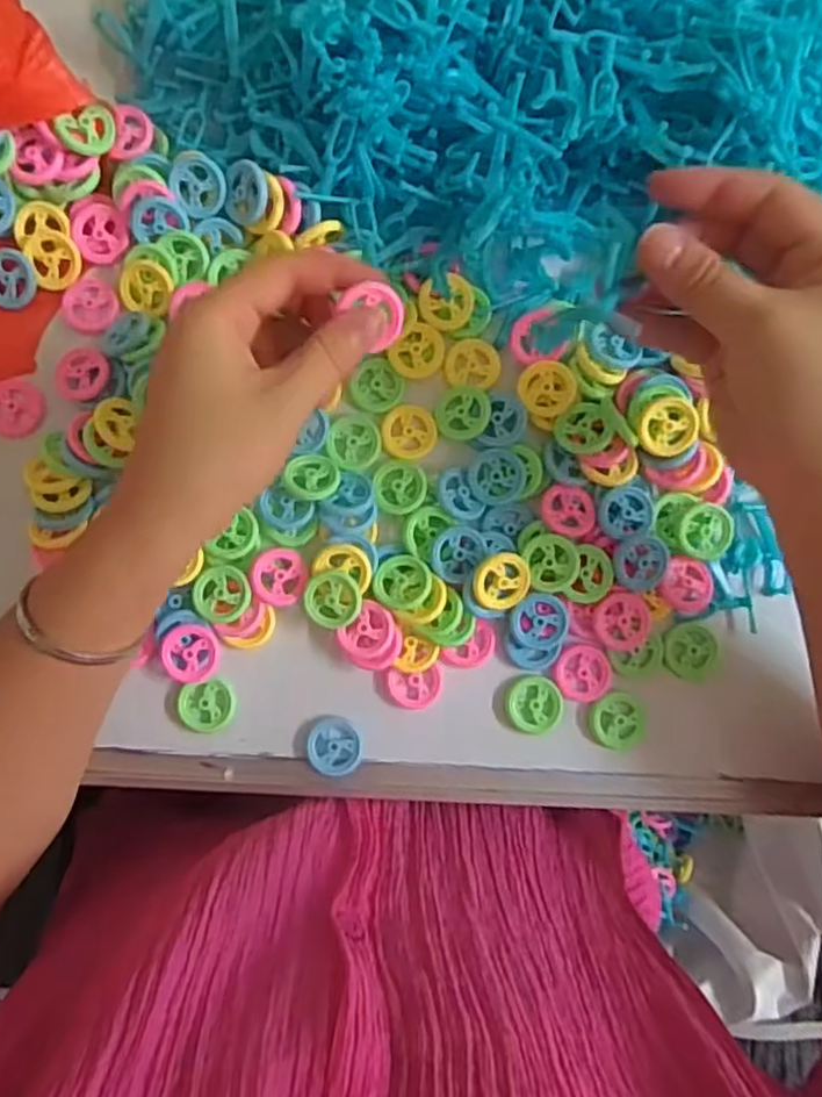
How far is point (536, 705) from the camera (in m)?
0.385
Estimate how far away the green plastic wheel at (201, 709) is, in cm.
38.4
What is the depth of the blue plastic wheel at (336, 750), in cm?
38.4
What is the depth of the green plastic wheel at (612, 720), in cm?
38.8
